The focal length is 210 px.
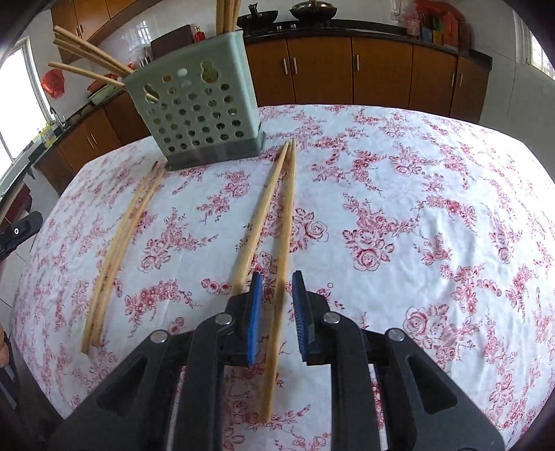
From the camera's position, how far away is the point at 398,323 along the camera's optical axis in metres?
0.104

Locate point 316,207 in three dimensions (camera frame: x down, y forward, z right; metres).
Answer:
(-0.015, 0.170, 0.032)

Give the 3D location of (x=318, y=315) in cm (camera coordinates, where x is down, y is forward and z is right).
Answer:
(3.8, 8.4, 1.8)

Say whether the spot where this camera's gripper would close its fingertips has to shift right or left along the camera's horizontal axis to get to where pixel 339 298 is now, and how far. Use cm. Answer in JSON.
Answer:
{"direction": "right", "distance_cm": 3.7}

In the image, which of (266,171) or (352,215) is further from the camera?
(266,171)

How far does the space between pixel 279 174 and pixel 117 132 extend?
6.212 feet

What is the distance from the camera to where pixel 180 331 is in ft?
0.398

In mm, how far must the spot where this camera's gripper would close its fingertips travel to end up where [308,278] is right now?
20

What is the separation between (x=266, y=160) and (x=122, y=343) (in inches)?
8.73

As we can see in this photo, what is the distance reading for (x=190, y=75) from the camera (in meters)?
0.149

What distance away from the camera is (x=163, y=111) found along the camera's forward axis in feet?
0.586

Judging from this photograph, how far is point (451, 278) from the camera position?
0.111 metres

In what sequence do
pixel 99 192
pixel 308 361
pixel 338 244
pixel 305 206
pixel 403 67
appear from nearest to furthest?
pixel 308 361 < pixel 338 244 < pixel 305 206 < pixel 99 192 < pixel 403 67

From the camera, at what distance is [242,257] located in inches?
5.75

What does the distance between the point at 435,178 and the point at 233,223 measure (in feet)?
0.675

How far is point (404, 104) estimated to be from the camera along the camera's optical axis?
1.051 meters

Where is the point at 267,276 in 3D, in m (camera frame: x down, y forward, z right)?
(0.033, 0.139, -0.006)

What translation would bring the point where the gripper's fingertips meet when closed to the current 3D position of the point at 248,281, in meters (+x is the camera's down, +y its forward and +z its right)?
(0.000, 0.010, -0.020)

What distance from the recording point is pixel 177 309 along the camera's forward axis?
0.433ft

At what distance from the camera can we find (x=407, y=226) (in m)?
0.144

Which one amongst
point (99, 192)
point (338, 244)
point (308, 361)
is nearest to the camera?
point (308, 361)

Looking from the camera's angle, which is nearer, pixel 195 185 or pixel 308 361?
pixel 308 361

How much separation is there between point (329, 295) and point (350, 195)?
89 mm

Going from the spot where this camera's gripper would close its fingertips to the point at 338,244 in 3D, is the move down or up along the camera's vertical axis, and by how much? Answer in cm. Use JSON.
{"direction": "up", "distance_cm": 2.4}

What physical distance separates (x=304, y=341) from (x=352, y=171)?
0.166 m

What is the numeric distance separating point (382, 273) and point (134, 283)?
0.195 meters

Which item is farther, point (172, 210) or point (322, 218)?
point (172, 210)
